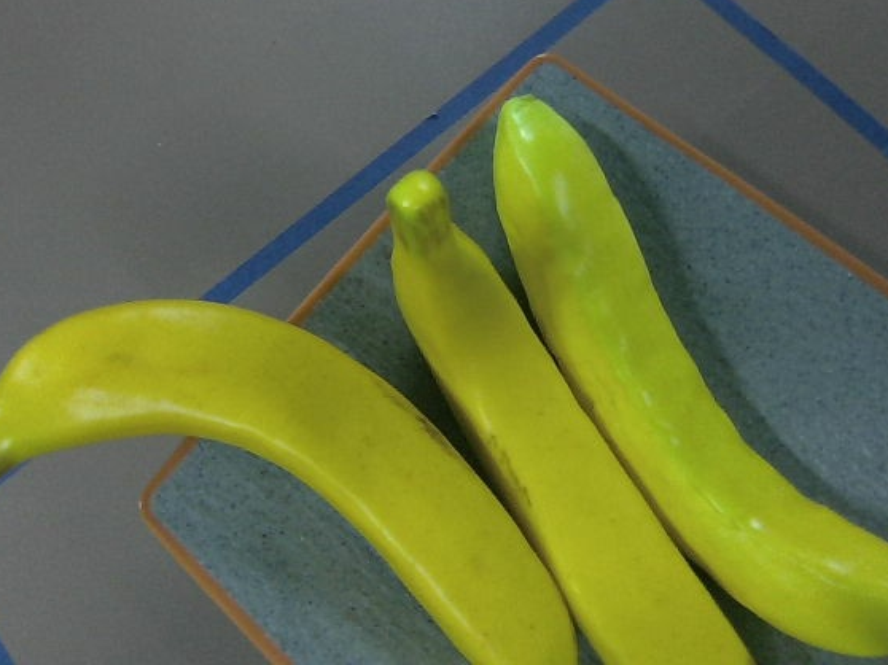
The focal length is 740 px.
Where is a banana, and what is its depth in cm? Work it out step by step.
Pixel: (635, 597)
Edges: (491, 476), (584, 415)
Size in pixels = √((584 − 491)² + (476 − 415)²) = 111 px
Physical size ≈ 3.2 cm
Distance = focal length × physical size / size in pixels = 740 × 3.2 / 111 = 21.3 cm
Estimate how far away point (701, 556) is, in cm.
20.7
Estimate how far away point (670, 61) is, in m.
0.332
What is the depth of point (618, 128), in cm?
25.7
